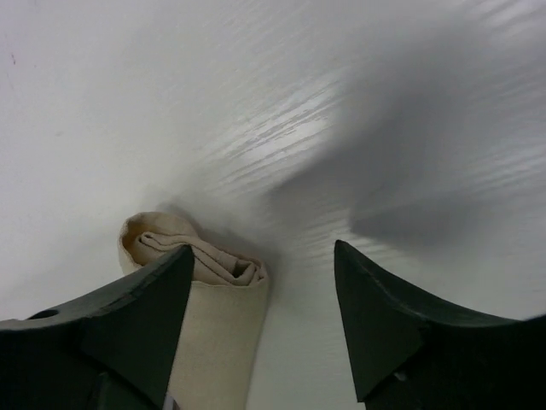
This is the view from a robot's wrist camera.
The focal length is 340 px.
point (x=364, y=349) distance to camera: 10.9 cm
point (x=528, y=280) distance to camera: 13.5 cm
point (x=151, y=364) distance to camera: 10.4 cm
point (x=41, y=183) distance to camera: 23.7 cm
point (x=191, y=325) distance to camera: 18.8 cm
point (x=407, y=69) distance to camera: 12.5 cm
